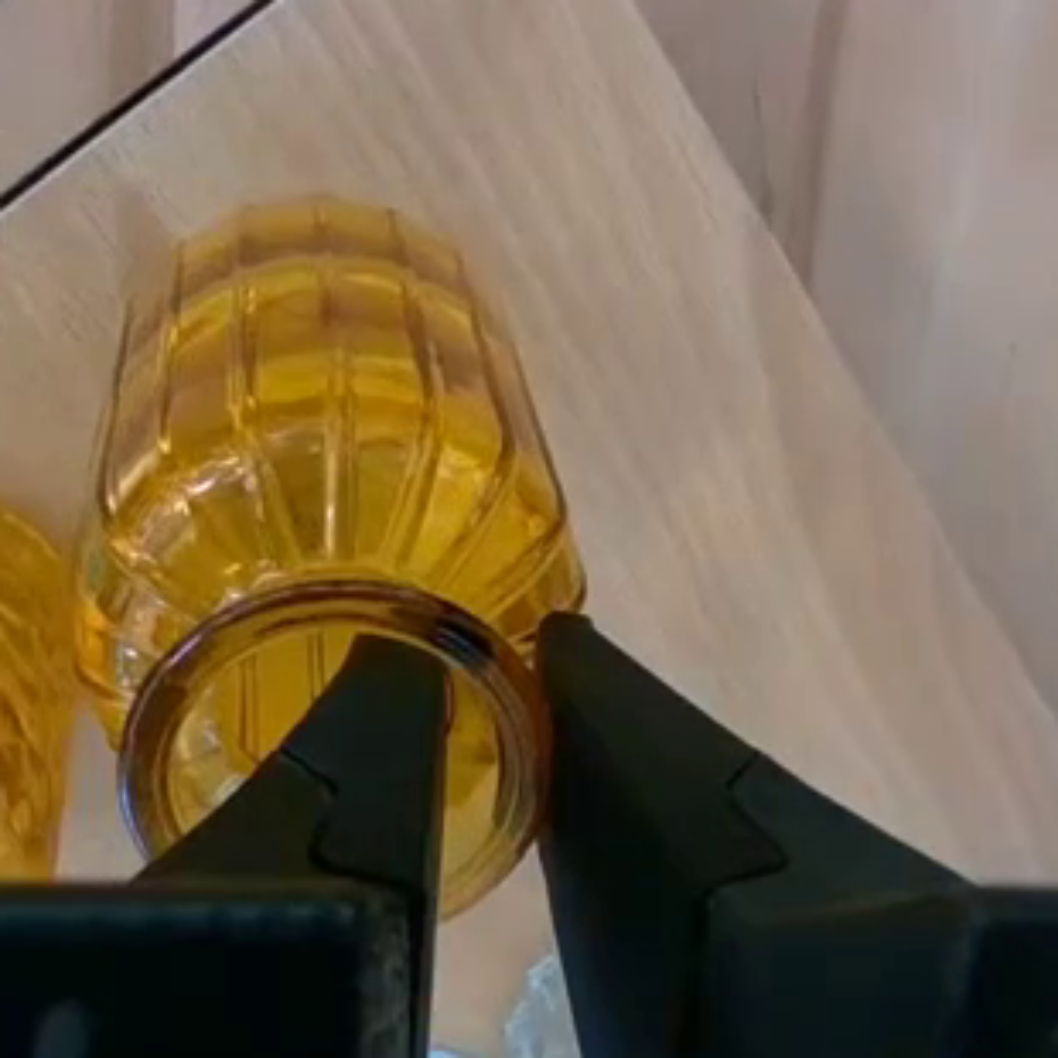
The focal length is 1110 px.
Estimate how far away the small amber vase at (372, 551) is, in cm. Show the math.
Physical size ≈ 4.9 cm
Opposite edges: (93, 498), (582, 591)
Size in pixels = √((582 − 93)² + (591 − 498)²) = 498 px
Distance = focal length × physical size / size in pixels = 1110 × 4.9 / 498 = 10.9 cm
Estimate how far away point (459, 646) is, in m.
0.094
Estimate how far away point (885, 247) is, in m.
0.244
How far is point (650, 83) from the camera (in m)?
0.186
